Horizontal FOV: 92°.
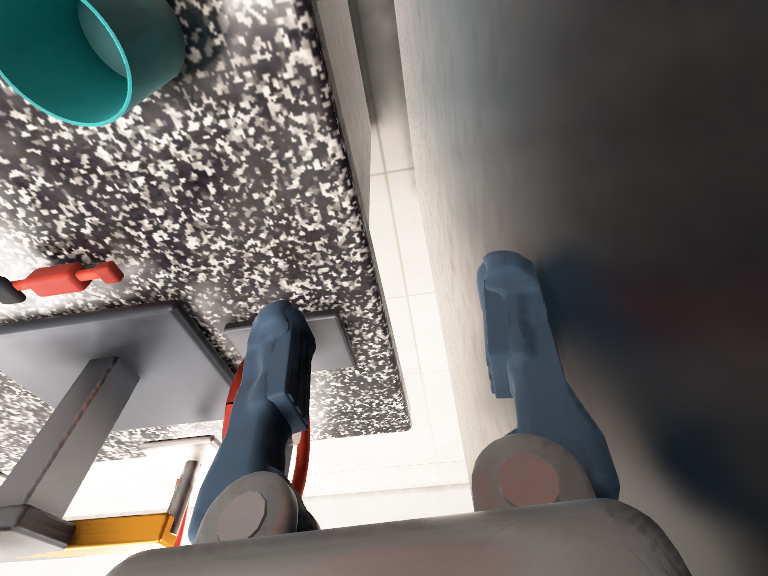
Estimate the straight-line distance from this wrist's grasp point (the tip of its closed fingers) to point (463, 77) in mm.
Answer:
121

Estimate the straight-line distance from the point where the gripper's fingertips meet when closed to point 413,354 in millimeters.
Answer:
1894

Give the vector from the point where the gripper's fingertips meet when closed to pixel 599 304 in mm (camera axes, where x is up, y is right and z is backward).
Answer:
(3, 39, 52)

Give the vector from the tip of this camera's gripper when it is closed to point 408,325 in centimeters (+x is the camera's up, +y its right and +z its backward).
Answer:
(-17.9, 11.8, -170.2)

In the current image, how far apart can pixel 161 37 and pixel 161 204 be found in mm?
154

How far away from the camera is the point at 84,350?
0.446 metres

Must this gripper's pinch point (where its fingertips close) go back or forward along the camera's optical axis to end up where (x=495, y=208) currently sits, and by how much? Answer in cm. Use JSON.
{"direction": "forward", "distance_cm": 2.3}

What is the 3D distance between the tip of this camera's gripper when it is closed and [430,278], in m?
1.517

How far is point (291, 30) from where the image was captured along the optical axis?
254mm

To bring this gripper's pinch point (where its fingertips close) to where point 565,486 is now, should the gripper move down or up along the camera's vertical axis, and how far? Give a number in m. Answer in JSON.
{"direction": "down", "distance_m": 0.025}

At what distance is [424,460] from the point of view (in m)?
2.844

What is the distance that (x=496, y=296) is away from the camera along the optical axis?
0.325 feet

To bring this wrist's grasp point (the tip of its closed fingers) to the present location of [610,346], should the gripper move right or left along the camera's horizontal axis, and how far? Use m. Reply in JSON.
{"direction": "right", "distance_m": 0.040}

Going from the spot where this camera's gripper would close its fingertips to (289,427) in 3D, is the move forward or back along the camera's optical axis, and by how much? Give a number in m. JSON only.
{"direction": "back", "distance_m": 0.025}

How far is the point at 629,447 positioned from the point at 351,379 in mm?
479

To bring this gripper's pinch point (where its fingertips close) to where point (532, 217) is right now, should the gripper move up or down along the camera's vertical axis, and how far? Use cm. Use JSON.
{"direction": "up", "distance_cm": 2.5}

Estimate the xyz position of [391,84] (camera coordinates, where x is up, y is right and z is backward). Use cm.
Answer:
(61.1, 2.3, -111.4)

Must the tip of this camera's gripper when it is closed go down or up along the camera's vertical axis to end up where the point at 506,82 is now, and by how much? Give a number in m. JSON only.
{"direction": "up", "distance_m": 0.066}

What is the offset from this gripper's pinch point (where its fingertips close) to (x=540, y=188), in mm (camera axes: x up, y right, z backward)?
(31, 37, 29)

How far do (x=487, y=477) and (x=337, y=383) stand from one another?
19.33 inches
